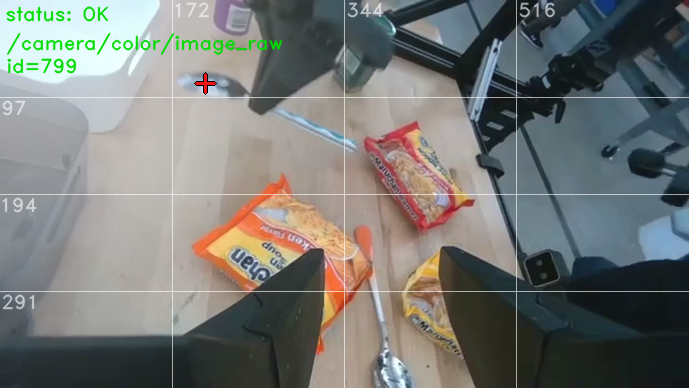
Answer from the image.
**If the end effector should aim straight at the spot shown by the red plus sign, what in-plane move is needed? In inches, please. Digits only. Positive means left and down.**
4.7, -1.8

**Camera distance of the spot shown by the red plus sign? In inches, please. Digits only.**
10.4

